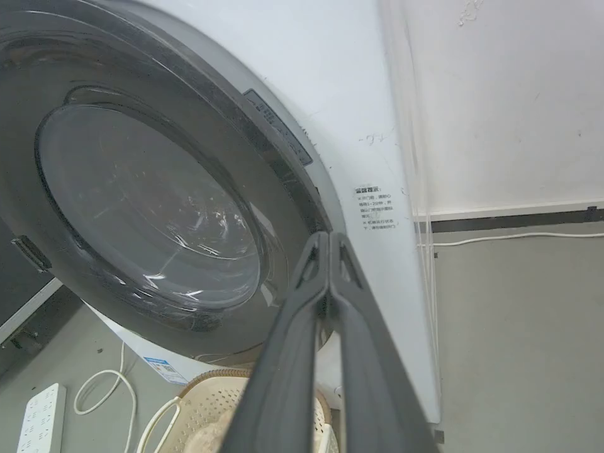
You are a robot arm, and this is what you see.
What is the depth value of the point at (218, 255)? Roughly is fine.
Approx. 47cm
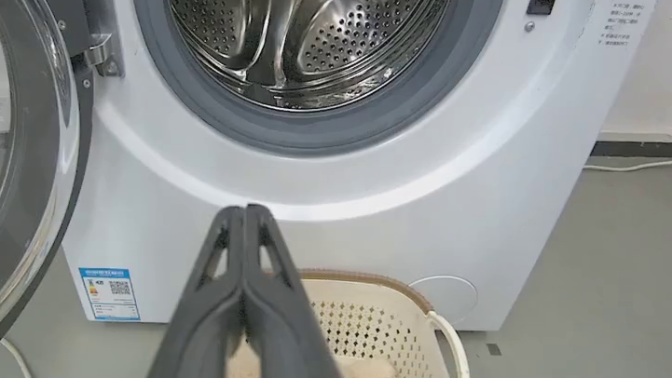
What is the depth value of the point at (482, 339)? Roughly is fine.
Approx. 74cm
